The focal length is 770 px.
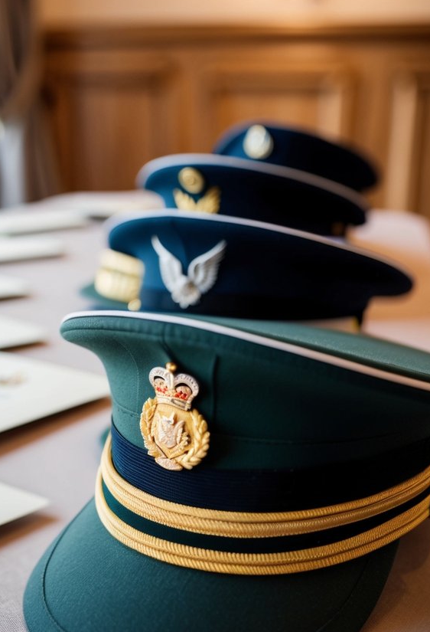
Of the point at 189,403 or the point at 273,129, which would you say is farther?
the point at 273,129

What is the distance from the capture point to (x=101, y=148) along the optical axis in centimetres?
357

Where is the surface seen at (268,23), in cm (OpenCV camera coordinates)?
(22, -123, 324)

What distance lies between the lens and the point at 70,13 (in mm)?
3441

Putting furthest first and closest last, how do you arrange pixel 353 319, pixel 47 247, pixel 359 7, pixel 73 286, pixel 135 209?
pixel 359 7 > pixel 135 209 > pixel 47 247 > pixel 73 286 > pixel 353 319

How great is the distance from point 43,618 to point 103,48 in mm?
3286

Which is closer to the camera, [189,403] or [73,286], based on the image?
[189,403]

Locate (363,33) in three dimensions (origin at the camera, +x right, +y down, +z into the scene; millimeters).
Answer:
(613, -1166, 3214)

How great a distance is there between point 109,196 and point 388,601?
1813 millimetres

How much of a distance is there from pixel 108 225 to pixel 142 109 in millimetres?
2586

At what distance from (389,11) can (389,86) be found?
0.29 metres

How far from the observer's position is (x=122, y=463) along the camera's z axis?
1.79 feet

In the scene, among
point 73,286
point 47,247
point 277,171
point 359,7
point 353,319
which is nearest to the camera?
point 353,319

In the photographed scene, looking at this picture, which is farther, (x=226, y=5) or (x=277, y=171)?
(x=226, y=5)

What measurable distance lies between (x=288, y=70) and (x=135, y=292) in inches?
94.2

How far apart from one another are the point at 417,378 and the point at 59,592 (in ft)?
0.89

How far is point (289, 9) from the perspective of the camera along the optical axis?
3244 millimetres

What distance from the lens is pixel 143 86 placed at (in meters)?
3.46

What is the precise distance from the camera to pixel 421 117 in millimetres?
3292

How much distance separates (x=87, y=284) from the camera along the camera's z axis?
51.5 inches

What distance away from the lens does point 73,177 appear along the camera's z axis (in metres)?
3.67

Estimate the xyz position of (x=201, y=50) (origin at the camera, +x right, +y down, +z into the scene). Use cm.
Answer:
(-6, -115, 336)

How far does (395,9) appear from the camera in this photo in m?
3.19
